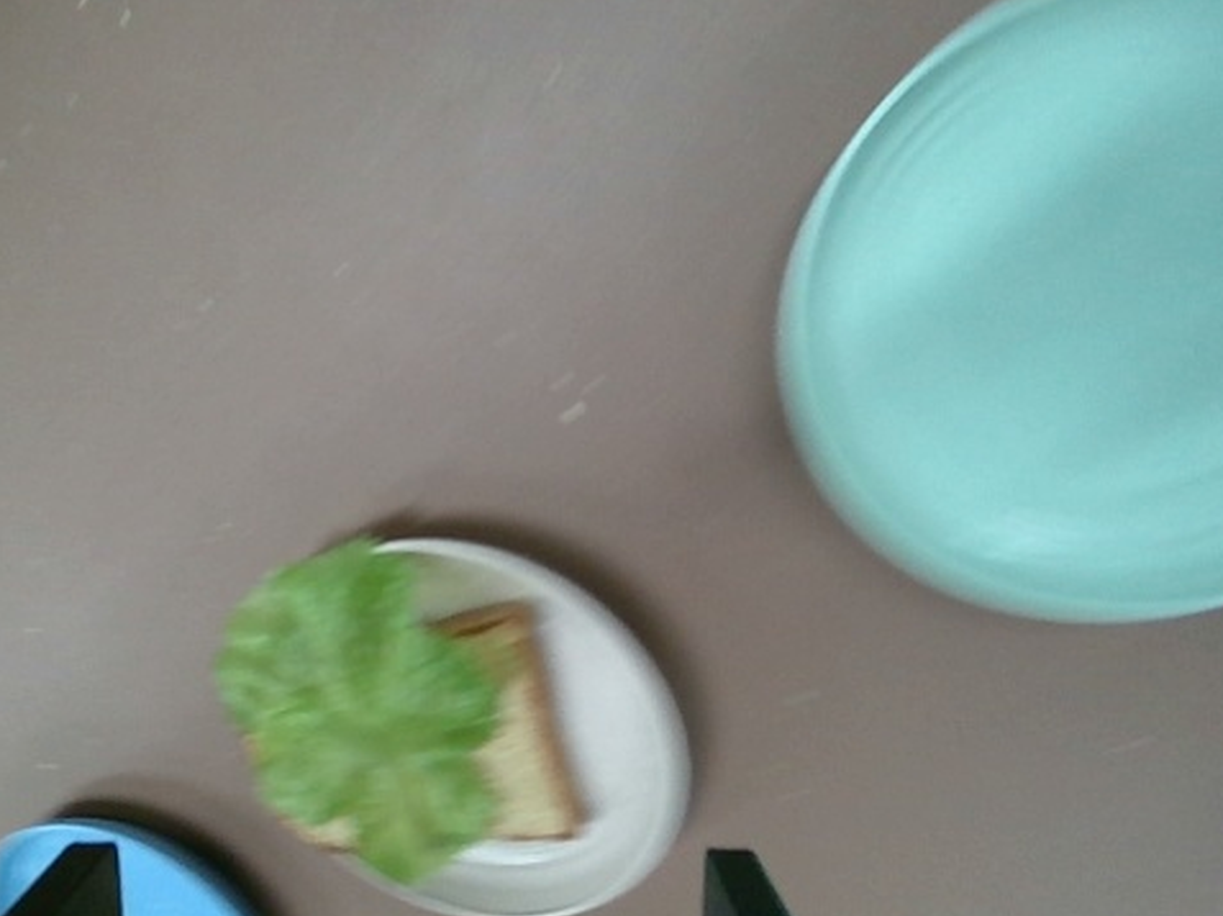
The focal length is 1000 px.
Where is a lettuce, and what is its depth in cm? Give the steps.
Position in the image: (365, 712)
Edges: (264, 578), (458, 849)
Size in pixels = √((458 − 264)² + (849 − 578)²) = 333 px
Actual size ≈ 15.2 cm
Distance from the camera = focal length × actual size / size in pixels = 1000 × 15.2 / 333 = 45.6 cm
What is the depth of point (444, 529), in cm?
42.3
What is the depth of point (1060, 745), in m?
0.373
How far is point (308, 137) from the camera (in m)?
0.374
